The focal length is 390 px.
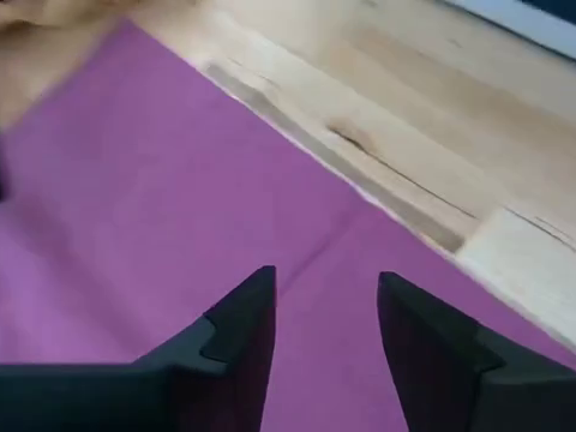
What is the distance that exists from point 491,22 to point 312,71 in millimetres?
103

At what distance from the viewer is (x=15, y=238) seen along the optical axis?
0.792 feet

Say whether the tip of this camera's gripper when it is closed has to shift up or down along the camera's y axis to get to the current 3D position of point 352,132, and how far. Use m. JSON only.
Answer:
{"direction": "up", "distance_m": 0.064}

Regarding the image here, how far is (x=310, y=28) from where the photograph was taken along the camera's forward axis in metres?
0.247

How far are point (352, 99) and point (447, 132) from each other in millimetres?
55

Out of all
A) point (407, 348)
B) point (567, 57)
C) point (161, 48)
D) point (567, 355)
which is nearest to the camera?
point (407, 348)

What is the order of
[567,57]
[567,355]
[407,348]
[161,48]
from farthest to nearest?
[161,48] > [567,57] > [567,355] > [407,348]

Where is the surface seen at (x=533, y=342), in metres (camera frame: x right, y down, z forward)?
(0.095, 0.049, 0.147)

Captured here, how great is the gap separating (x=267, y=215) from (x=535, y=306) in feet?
0.413

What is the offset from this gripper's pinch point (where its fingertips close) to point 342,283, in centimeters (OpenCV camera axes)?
(1.3, 1.2, 6.8)

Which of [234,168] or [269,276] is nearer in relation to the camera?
[269,276]

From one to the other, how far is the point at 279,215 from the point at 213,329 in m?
0.134

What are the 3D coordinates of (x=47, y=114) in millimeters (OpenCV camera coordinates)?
(-172, -73, 277)

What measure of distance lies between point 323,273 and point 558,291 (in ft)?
0.315

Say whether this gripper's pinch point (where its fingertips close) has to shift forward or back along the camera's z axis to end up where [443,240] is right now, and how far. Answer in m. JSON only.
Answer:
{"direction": "forward", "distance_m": 0.062}

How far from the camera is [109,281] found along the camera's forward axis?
0.693 ft

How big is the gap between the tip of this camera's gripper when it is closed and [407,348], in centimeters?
3.1

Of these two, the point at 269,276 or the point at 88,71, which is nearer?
the point at 269,276

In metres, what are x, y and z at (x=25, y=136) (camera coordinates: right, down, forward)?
(-0.186, -0.057, 0.274)

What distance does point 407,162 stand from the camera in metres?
0.192

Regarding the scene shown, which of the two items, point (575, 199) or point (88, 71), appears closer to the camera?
point (575, 199)

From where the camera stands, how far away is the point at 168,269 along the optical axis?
0.204 meters

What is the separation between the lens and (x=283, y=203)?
0.202 metres

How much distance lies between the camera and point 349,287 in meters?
0.175

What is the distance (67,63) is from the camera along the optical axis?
0.957 feet

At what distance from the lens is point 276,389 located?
0.166 meters

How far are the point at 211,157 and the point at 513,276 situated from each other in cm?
16.4
